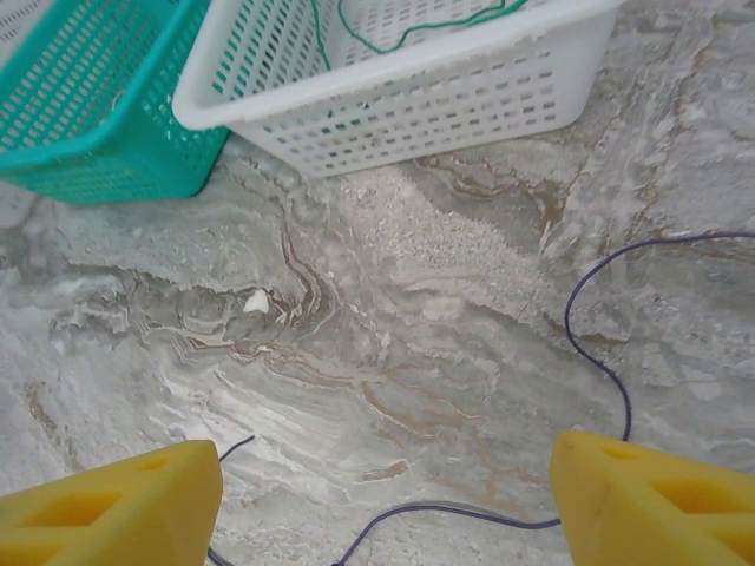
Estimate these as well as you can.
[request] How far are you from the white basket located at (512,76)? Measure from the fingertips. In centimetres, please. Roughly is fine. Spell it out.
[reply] twenty centimetres
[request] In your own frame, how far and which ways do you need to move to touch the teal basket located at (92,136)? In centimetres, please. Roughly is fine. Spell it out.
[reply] left: nineteen centimetres / up: three centimetres / forward: twenty-four centimetres
